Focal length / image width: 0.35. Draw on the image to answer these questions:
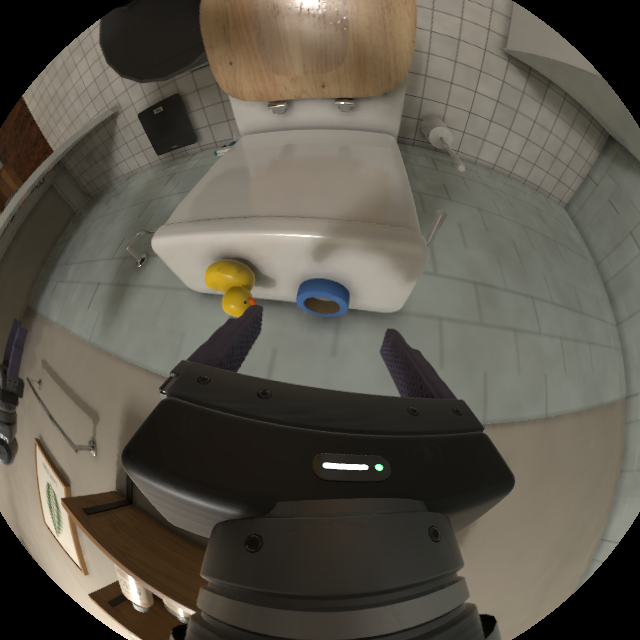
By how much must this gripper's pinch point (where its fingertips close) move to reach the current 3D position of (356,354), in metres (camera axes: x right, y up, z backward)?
(0.058, -0.049, -0.185)

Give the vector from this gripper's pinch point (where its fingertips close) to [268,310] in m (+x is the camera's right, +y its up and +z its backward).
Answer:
(-0.099, 0.026, -0.227)

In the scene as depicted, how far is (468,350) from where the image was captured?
1.175ft

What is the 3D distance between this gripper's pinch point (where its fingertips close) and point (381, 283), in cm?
14.9

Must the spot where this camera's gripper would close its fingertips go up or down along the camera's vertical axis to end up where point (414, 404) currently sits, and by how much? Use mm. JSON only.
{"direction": "down", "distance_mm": 22}

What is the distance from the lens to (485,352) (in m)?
0.353

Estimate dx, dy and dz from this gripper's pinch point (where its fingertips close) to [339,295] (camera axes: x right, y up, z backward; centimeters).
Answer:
(2.3, 4.2, -12.1)

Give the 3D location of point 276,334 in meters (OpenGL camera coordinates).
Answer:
(-0.077, -0.026, -0.393)

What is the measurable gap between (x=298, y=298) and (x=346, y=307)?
0.234 ft

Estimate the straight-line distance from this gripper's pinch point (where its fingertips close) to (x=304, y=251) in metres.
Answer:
0.120

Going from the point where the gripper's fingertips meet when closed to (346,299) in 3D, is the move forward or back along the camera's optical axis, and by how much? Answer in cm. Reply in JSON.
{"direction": "forward", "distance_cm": 13.2}

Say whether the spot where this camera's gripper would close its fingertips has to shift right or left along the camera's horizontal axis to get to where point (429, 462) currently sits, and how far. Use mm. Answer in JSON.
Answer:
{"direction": "right", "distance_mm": 26}

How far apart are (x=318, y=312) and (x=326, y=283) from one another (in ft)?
0.225

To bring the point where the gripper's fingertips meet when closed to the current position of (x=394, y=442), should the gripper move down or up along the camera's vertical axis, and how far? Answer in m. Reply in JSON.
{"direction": "down", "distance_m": 0.025}

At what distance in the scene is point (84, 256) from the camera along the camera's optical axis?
1.916 ft

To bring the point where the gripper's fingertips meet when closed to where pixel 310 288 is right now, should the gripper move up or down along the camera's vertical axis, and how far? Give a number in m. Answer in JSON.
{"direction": "up", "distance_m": 0.052}

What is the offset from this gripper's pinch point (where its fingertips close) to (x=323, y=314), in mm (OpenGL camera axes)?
(2, 18, -178)

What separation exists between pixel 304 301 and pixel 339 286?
2.46 inches

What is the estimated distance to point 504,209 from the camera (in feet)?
1.721

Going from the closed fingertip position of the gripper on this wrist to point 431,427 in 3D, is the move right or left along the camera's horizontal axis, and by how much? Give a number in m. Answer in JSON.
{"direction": "right", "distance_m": 0.033}
